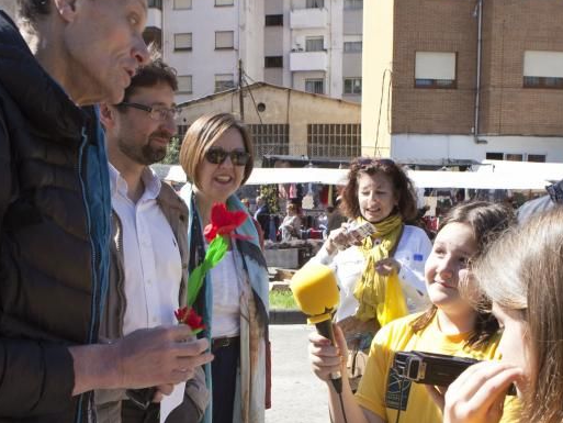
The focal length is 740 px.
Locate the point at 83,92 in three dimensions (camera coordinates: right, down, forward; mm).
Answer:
(-494, -295, 1868)

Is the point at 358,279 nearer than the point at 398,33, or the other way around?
the point at 358,279

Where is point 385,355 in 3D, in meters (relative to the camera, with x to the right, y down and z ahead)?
(0.38, 0.52, 2.63)

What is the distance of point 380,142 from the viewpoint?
92.2 ft

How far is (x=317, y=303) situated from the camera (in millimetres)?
2216

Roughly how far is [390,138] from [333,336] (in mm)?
25419

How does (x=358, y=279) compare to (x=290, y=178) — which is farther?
(x=290, y=178)

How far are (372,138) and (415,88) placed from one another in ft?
10.4

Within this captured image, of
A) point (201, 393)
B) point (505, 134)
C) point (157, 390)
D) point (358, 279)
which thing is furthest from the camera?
point (505, 134)

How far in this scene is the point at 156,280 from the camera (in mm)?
2469

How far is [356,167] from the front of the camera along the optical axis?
173 inches

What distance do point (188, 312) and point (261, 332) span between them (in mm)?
1284

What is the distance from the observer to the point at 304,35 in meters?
46.2

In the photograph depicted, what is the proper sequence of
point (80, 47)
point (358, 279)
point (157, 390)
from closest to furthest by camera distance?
point (80, 47)
point (157, 390)
point (358, 279)

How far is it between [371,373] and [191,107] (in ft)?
109

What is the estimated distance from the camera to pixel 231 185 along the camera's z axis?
339 cm

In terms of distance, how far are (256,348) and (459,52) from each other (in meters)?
25.8

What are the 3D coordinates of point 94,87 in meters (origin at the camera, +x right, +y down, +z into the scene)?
(-0.46, -0.31, 1.86)

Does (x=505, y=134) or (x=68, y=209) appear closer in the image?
(x=68, y=209)

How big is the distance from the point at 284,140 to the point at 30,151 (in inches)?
1352

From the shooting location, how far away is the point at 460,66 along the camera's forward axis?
89.5 ft

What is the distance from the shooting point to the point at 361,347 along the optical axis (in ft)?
12.9

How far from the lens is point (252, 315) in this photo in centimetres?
319
